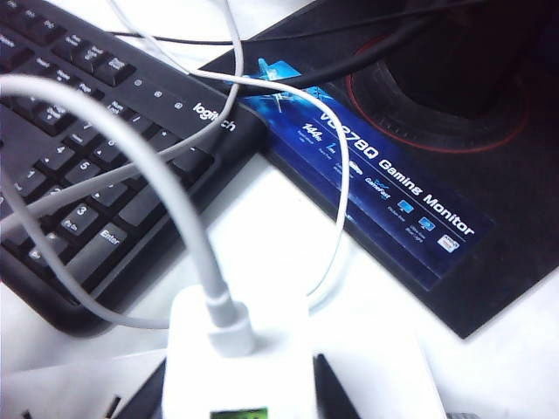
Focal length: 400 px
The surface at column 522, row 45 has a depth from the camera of 202 mm.
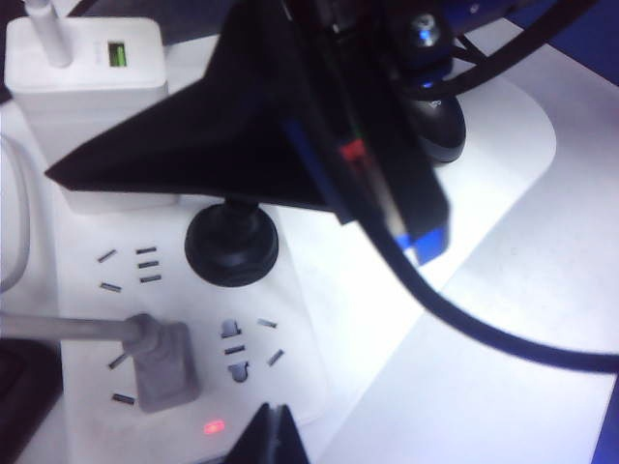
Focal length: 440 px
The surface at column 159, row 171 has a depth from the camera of 121 mm.
